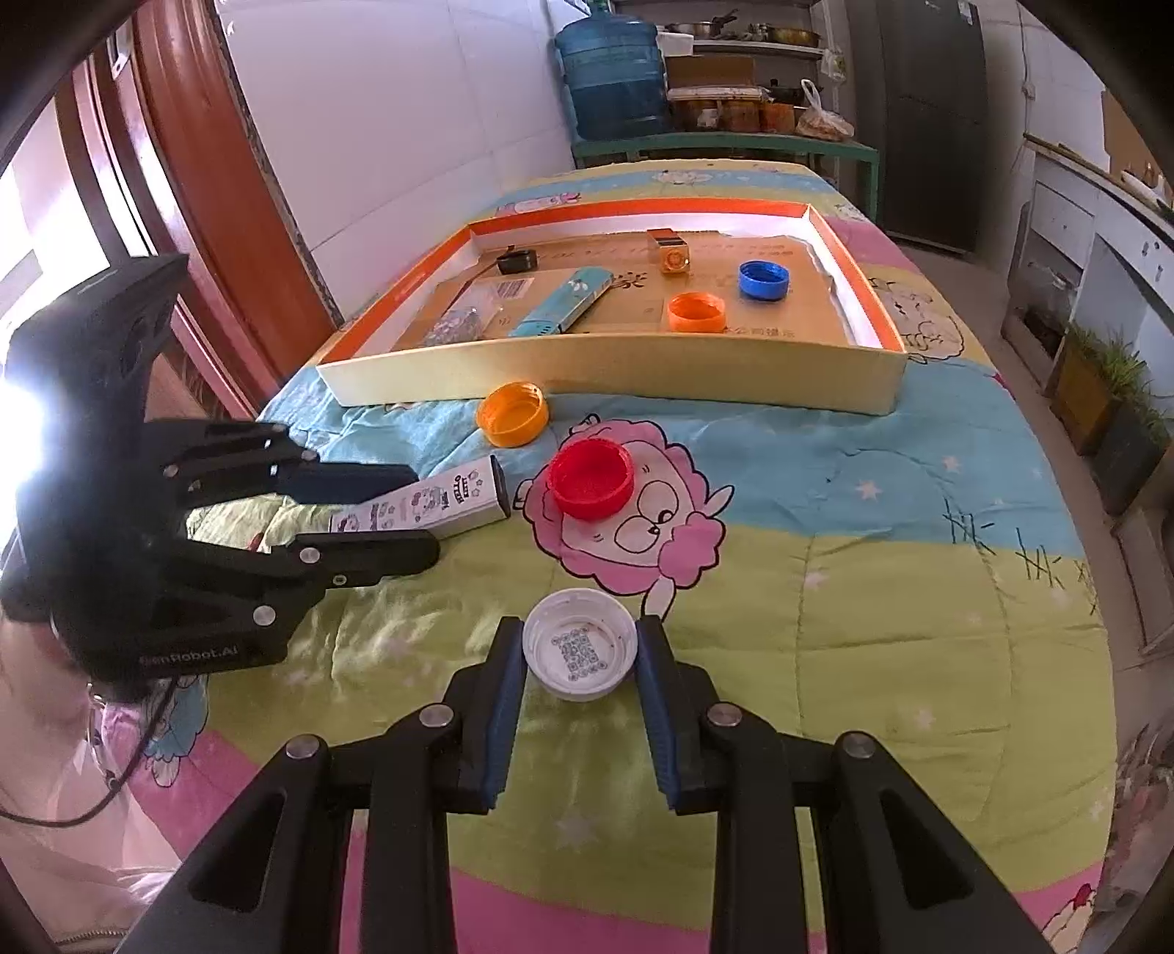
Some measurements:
[request] Viewed in portrait after an anticlockwise quarter-turn, does the shallow orange-rimmed cardboard box near <858, 376> lie toward the bottom or top?
(A) top (B) bottom
[reply] A
[request] If you cropped rows off the top of the photo one at a time, which of the white cap near <580, 634> or the orange cap near <515, 412> would disappear first?
(A) the white cap (B) the orange cap
[reply] B
[request] Left or right: which direction should I push the shallow orange-rimmed cardboard box near <858, 376> to widen its gap from the photo's centre line?
(A) left (B) right
[reply] B
